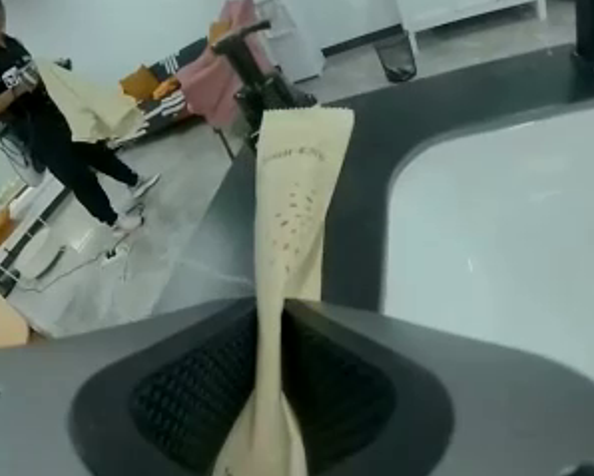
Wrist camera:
Of the pair the point at <319, 64> and the point at <150, 259>, the one farther out is the point at <319, 64>.
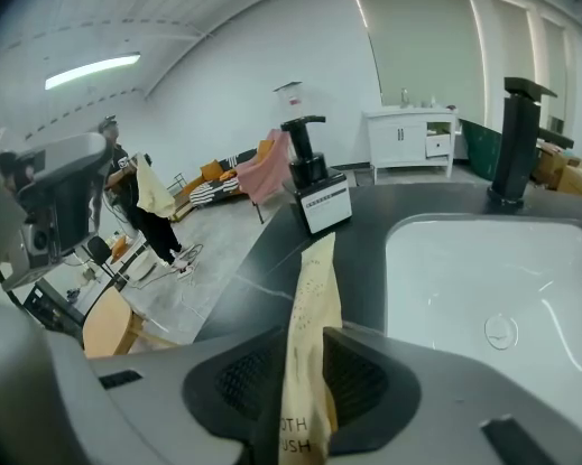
Of the pair the point at <317, 96> and the point at <287, 206>, the one farther out is the point at <317, 96>.
